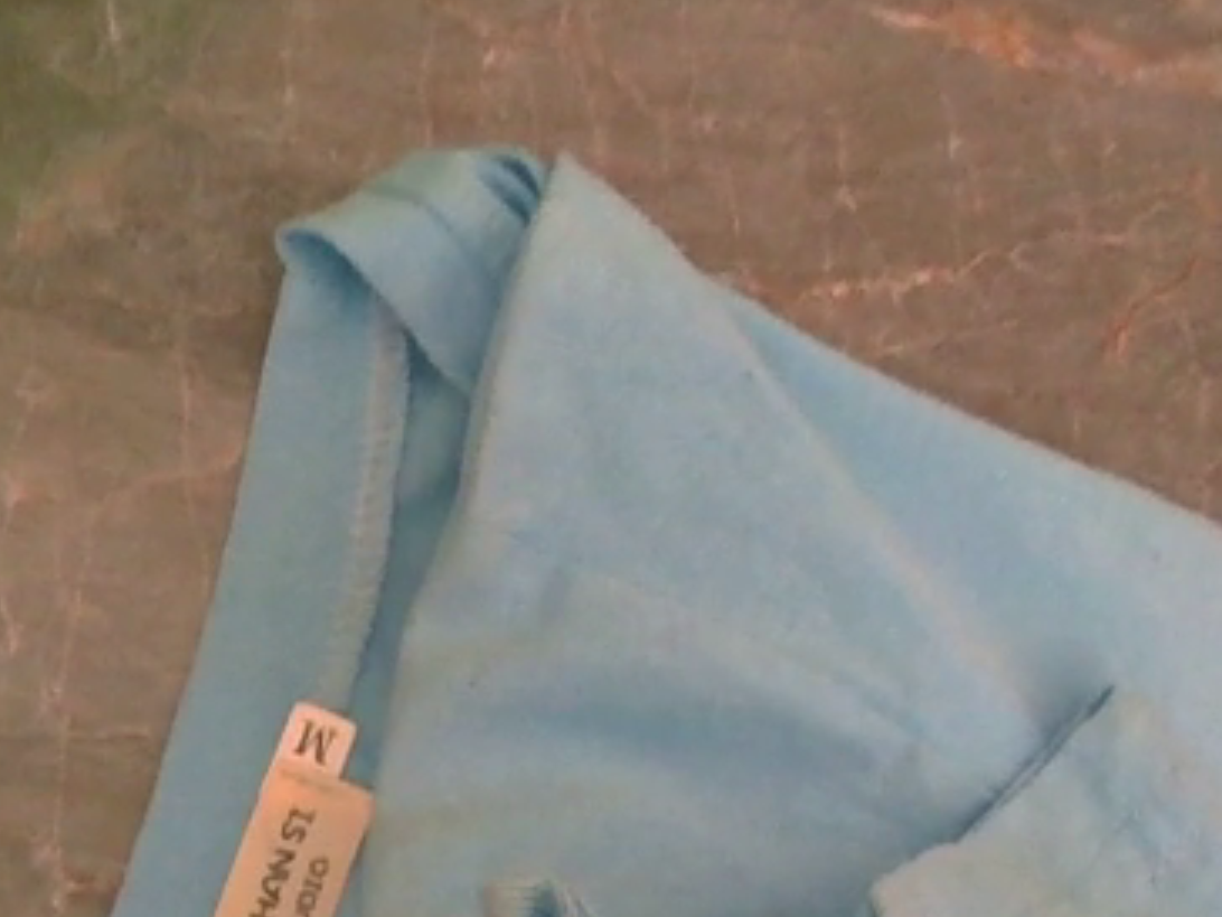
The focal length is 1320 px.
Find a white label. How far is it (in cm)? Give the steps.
Location: (303, 831)
Edges: (236, 862), (340, 898)
Span in pixels = √((340 - 236)² + (898 - 862)²) = 110 px
Actual span ≈ 1.6 cm
Distance = focal length × actual span / span in pixels = 1320 × 1.6 / 110 = 19.2 cm
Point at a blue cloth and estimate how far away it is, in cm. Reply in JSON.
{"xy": [773, 686], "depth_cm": 20.0}
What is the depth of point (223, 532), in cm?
20.1
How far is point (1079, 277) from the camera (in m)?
0.239
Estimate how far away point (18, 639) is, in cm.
19.2
